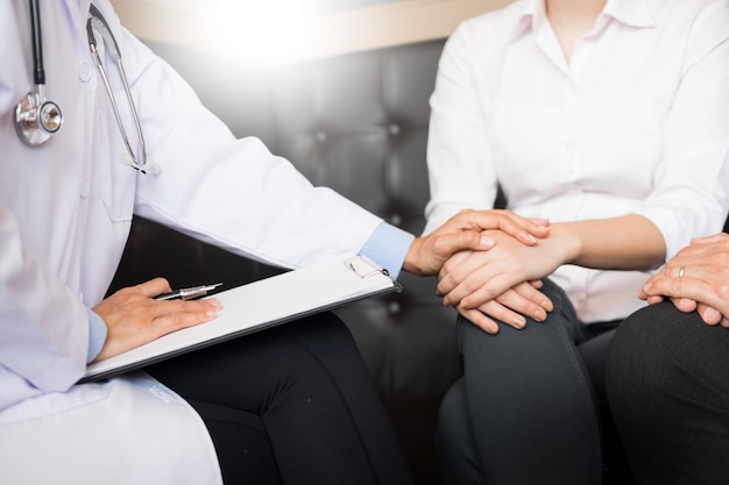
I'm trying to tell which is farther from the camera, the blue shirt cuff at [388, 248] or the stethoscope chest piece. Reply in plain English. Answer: When the blue shirt cuff at [388, 248] and the stethoscope chest piece are compared by camera distance, the farther is the blue shirt cuff.
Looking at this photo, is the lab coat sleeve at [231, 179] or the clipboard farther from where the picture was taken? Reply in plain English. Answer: For the lab coat sleeve at [231, 179] versus the clipboard, the deeper object is the lab coat sleeve.
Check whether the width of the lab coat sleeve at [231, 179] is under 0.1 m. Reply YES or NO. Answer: NO
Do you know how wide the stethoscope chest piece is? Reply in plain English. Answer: The width across the stethoscope chest piece works out to 0.040 m.
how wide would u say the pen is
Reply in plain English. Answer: Measured across, the pen comes to 0.011 m.
